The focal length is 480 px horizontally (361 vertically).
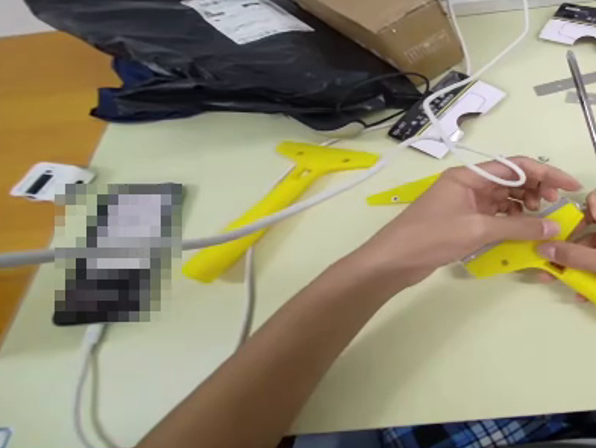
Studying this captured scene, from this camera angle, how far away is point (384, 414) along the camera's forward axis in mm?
398

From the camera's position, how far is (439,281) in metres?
0.397

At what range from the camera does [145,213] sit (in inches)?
23.77

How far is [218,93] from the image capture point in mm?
431

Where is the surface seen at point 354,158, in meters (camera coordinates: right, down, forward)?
(0.045, -0.081, 0.493)

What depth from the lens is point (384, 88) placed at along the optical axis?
18.65 inches

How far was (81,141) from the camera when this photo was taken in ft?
2.824

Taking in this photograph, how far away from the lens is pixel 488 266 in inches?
13.55

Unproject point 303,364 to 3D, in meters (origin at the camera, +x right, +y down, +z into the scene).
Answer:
(0.006, 0.113, 0.350)

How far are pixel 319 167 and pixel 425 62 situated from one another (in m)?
0.172

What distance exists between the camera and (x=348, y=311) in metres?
0.330

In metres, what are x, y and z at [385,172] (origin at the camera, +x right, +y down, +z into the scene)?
(0.071, -0.061, 0.474)

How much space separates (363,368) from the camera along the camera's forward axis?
0.413m
